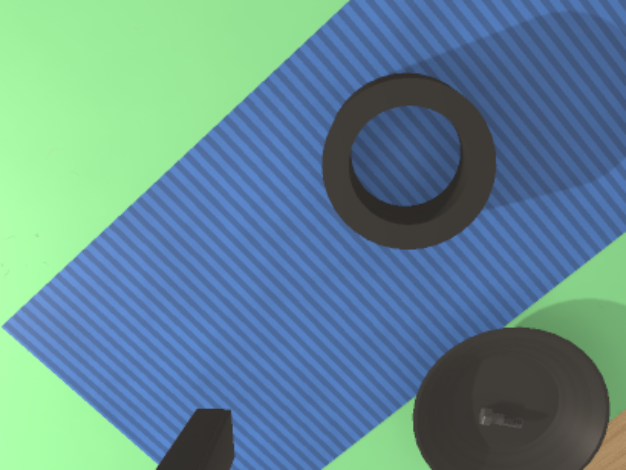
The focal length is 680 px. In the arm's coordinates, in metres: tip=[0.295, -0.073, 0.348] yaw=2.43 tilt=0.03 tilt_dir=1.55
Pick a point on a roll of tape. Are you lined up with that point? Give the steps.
Roll of tape: pixel (433, 212)
Where the gripper would land: (394, 145)
Error right in the image ≈ 0.025 m
Error up in the image ≈ -0.039 m
Image right, in the arm's axes = (cos(yaw), sin(yaw)) = (cos(2.43), sin(2.43)) = (-0.757, 0.653)
Image up, in the arm's axes = (-sin(yaw), cos(yaw)) = (-0.653, -0.757)
Move = error right × image right + error up × image up = 0.025 × (-0.757, 0.653) + (-0.039) × (-0.653, -0.757) = (0.007, 0.046) m
Goal = tip + move = (0.295, -0.073) + (0.007, 0.046) = (0.302, -0.027) m
Length of the move = √(0.007² + 0.046²) = 0.047 m
Lined up (within 0.02 m)? 0.047 ≥ 0.02, so no
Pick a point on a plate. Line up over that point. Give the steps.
Plate: pixel (518, 389)
Where the gripper would land: (394, 145)
Error right in the image ≈ 0.093 m
Error up in the image ≈ -0.189 m
Image right, in the arm's axes = (cos(yaw), sin(yaw)) = (cos(2.43), sin(2.43)) = (-0.757, 0.653)
Image up, in the arm's axes = (-sin(yaw), cos(yaw)) = (-0.653, -0.757)
Move = error right × image right + error up × image up = 0.093 × (-0.757, 0.653) + (-0.189) × (-0.653, -0.757) = (0.053, 0.204) m
Goal = tip + move = (0.295, -0.073) + (0.053, 0.204) = (0.348, 0.131) m
Length of the move = √(0.053² + 0.204²) = 0.211 m
Lined up before moving (within 0.02 m)? 0.211 ≥ 0.02, so no
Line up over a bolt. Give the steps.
Bolt: pixel (498, 418)
Where the gripper would land: (394, 145)
Error right in the image ≈ 0.076 m
Error up in the image ≈ -0.208 m
Image right, in the arm's axes = (cos(yaw), sin(yaw)) = (cos(2.43), sin(2.43)) = (-0.757, 0.653)
Image up, in the arm's axes = (-sin(yaw), cos(yaw)) = (-0.653, -0.757)
Move = error right × image right + error up × image up = 0.076 × (-0.757, 0.653) + (-0.208) × (-0.653, -0.757) = (0.078, 0.207) m
Goal = tip + move = (0.295, -0.073) + (0.078, 0.207) = (0.373, 0.134) m
Length of the move = √(0.078² + 0.207²) = 0.221 m
Lined up before moving (within 0.02 m)? 0.221 ≥ 0.02, so no
